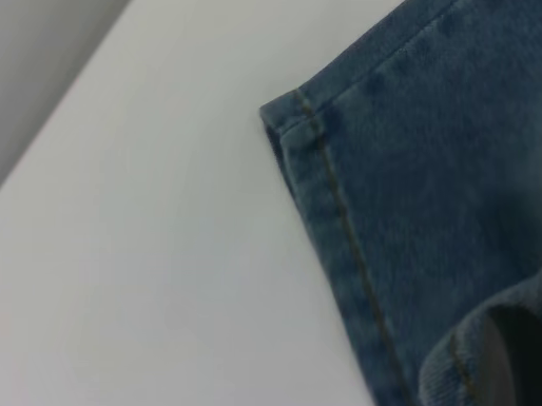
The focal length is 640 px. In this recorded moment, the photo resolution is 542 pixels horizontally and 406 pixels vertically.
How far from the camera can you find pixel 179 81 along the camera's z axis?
0.840ft

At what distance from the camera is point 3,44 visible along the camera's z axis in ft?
1.115

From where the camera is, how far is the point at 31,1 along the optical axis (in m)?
0.330

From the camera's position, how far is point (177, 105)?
0.256 m

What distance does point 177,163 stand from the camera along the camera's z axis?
25.5 centimetres
